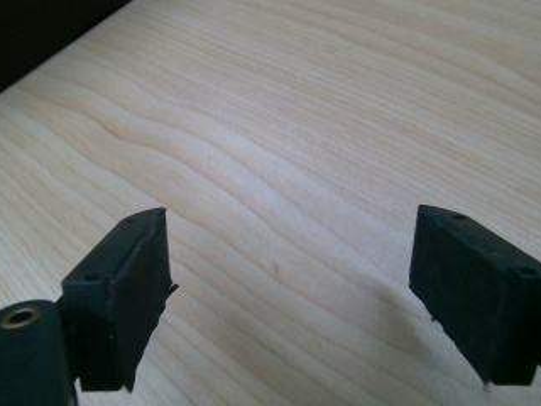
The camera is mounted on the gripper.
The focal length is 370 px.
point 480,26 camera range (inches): 7.0
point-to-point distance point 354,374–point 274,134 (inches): 3.8
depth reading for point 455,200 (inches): 5.2
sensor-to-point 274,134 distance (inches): 6.1
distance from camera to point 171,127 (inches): 6.4
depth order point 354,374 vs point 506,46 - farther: point 506,46
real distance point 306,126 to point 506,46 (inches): 4.0
